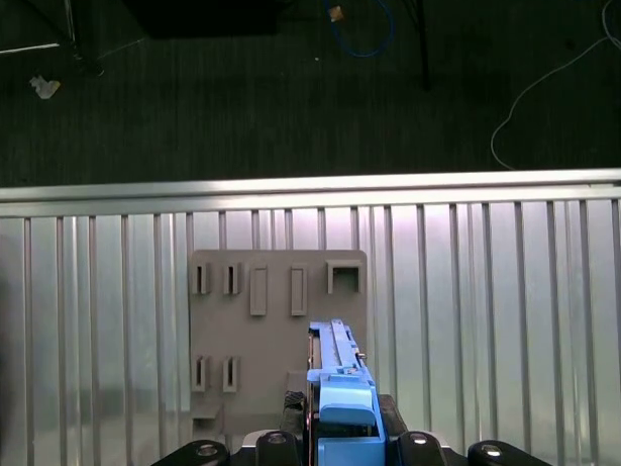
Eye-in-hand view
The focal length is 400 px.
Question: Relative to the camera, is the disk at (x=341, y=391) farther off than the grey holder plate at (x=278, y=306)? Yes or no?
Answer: no

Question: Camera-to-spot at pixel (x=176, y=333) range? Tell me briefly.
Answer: That's 0.48 metres.

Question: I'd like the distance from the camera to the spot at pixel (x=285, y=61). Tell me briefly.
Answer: About 1.32 metres.

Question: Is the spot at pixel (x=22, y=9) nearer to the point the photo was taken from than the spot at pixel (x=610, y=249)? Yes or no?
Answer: no

